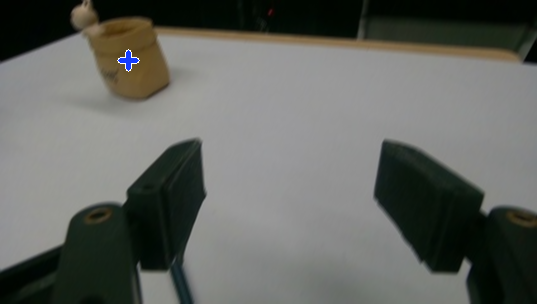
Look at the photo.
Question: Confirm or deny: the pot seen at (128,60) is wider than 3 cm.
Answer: yes

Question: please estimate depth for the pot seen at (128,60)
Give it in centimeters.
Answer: 30.4

